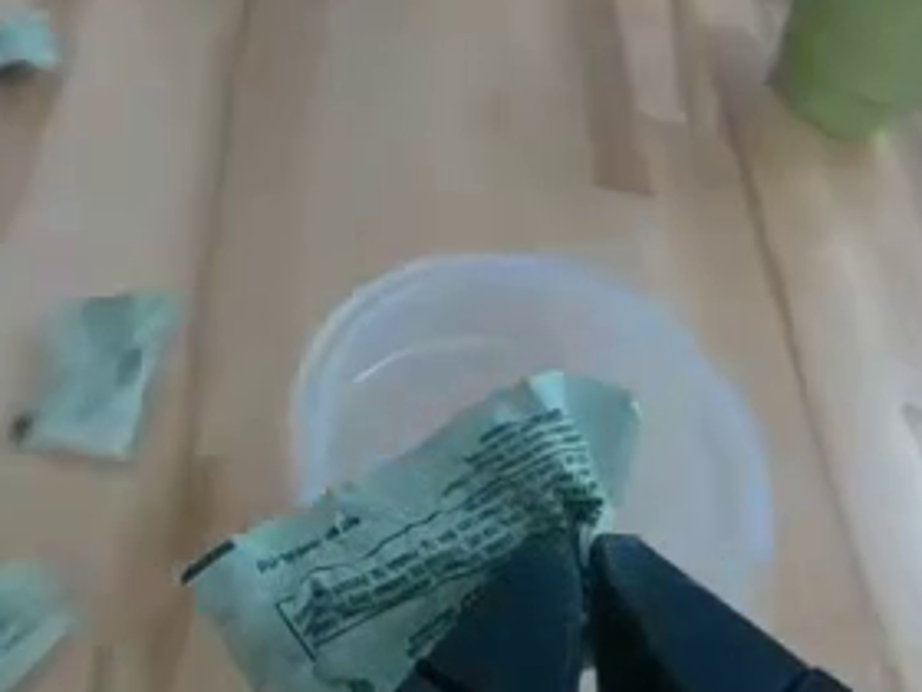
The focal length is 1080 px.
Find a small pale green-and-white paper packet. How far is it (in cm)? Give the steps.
Position in the image: (330, 591)
Edge pixels: (245, 671), (603, 384)
Size in pixels = sqrt((603 - 245)**2 + (671 - 384)**2) = 459 px
Real size ~ 5.5 cm
Depth = focal length * real size / size in pixels = 1080 * 5.5 / 459 = 12.9 cm
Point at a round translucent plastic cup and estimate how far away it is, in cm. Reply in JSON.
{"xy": [462, 321], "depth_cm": 25.7}
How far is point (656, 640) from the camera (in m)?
0.081
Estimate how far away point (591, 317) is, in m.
0.258
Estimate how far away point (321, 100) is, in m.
0.394
